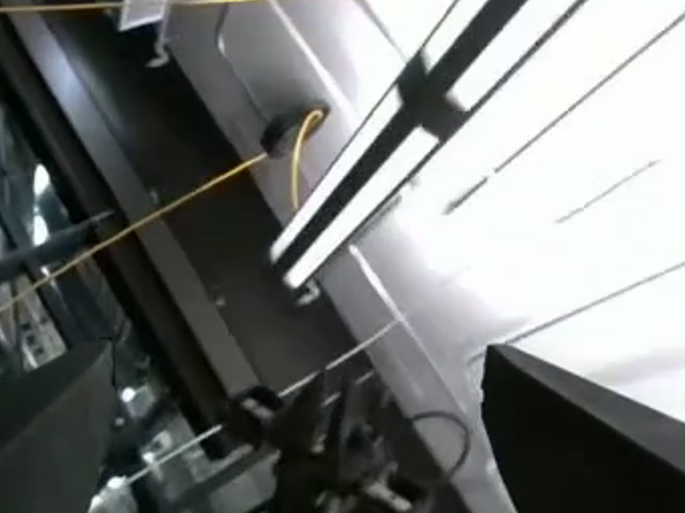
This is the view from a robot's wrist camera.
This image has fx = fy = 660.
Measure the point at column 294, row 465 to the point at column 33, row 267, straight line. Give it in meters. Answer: Roughly 3.098 meters in a straight line.
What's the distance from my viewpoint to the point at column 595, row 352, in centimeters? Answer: 250.0 centimeters from the camera.
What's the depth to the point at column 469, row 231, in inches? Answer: Approximately 105.4 inches.
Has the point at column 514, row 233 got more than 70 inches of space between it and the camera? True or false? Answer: True
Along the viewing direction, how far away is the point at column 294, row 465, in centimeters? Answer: I'd say 52.3 centimeters.
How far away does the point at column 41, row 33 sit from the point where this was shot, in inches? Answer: 123.1 inches.
